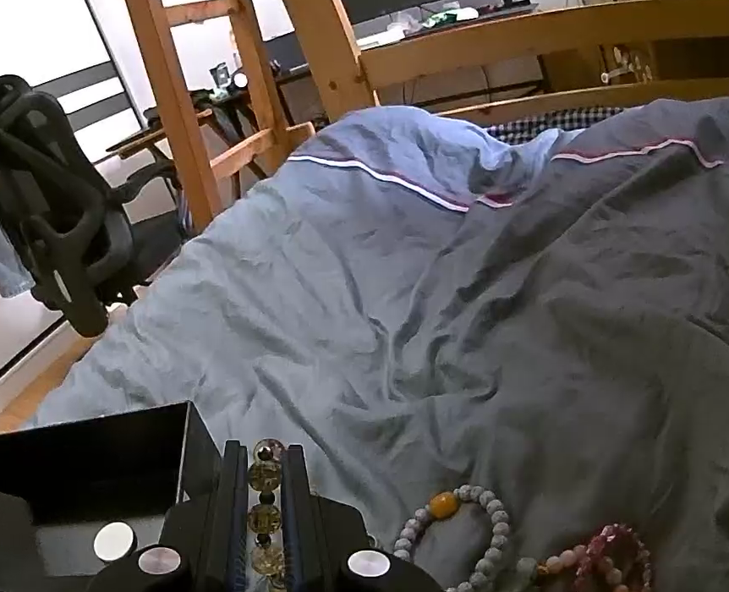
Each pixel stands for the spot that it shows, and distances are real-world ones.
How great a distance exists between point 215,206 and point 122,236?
2.447 ft

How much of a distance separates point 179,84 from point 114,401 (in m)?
0.518

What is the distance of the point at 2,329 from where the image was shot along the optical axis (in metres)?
1.801

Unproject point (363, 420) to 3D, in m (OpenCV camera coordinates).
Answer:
(0.000, 0.075, 0.311)

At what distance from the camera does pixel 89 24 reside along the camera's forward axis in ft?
7.421

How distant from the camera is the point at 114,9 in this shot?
225.7 centimetres

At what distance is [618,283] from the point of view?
0.353 meters

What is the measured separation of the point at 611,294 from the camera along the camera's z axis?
1.123ft

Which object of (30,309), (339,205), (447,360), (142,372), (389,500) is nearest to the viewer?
(389,500)

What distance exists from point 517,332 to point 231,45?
2.278 meters

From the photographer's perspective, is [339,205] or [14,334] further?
[14,334]

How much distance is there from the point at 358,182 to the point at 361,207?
4.0 centimetres

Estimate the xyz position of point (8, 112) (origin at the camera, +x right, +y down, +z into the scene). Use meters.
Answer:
(-0.939, -0.535, 1.129)

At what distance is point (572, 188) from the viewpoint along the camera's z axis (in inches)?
18.64

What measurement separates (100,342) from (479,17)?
1.586m

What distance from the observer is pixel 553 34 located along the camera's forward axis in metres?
0.763

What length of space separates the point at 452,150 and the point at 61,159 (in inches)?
45.36

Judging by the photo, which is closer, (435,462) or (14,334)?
(435,462)

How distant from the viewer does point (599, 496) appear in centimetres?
22.8

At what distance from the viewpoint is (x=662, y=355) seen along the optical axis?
10.97 inches

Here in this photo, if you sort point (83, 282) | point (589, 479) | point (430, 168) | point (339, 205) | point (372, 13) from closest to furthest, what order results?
point (589, 479) < point (339, 205) < point (430, 168) < point (83, 282) < point (372, 13)

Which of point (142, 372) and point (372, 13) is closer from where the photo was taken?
point (142, 372)

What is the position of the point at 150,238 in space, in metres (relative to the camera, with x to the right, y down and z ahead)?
(-0.652, -0.184, 1.513)
